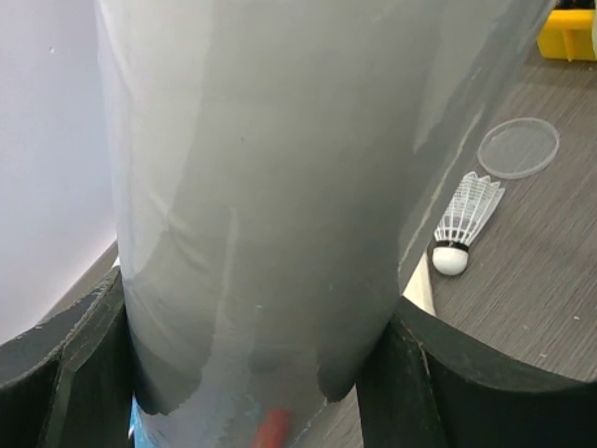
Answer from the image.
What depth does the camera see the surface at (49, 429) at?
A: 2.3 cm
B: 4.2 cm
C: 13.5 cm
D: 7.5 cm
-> D
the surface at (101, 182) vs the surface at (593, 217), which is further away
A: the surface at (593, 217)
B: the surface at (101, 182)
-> B
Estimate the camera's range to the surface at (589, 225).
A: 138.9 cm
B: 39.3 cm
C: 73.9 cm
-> B
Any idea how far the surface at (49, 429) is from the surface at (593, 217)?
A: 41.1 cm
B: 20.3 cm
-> A
